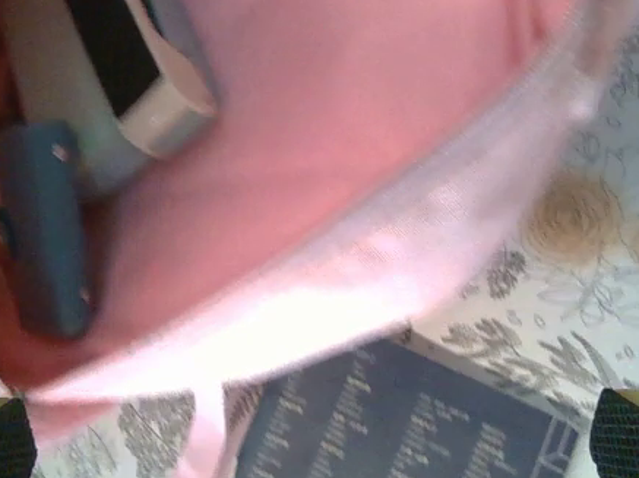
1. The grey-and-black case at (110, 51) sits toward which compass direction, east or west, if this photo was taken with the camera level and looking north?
West.
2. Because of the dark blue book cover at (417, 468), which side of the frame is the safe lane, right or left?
Left.
